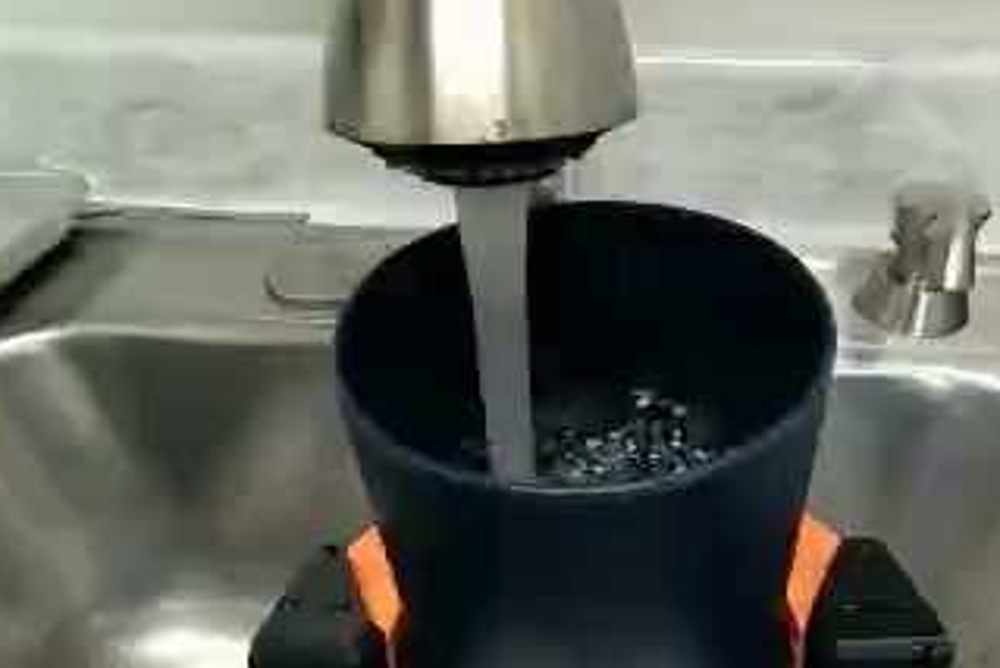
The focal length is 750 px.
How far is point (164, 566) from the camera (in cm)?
42.6
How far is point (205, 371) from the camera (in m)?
0.366
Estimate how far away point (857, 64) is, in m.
0.375
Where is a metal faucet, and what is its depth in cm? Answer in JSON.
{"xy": [913, 290], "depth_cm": 34.4}
